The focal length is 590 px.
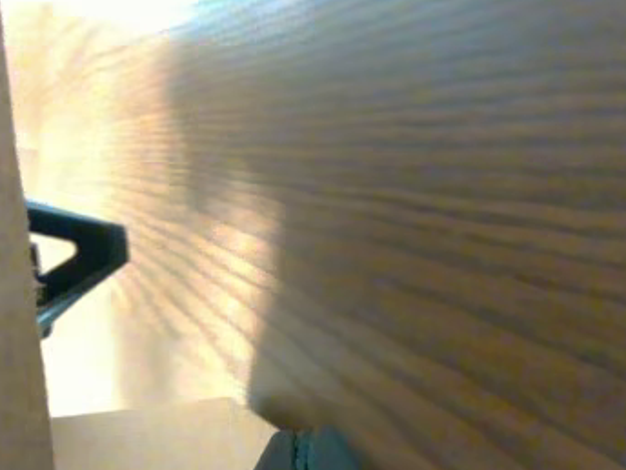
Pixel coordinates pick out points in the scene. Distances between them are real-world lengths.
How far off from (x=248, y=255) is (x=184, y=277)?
0.261 ft

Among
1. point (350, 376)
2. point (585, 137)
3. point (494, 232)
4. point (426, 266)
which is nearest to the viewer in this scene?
point (585, 137)

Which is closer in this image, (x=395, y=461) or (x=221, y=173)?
(x=395, y=461)

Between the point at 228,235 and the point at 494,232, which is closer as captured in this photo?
the point at 494,232

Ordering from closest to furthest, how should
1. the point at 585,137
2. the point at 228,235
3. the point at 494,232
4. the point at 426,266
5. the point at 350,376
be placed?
the point at 585,137 < the point at 494,232 < the point at 426,266 < the point at 350,376 < the point at 228,235

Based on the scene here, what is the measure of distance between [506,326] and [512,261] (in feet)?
0.056

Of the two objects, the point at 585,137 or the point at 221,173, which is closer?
the point at 585,137

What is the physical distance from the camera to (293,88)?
25.1cm

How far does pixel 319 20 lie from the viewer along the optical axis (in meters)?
0.238

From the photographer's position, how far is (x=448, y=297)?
171 millimetres

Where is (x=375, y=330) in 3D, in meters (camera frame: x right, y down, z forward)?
(0.021, 0.032, 0.197)

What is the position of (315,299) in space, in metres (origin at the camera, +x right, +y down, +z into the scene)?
(0.001, 0.025, 0.229)

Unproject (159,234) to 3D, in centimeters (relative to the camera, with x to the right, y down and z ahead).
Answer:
(-10.0, 0.0, 38.5)

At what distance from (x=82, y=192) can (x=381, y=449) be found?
0.475m

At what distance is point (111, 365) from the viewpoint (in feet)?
1.511

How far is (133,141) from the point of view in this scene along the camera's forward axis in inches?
17.49

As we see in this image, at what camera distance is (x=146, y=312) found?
0.398 meters

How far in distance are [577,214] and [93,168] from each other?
1.609 ft

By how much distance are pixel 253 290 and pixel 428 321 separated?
0.370 feet

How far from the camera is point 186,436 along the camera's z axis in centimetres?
23.7

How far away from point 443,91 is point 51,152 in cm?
66.7

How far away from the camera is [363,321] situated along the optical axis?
0.203 m

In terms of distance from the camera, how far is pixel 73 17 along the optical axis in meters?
0.663
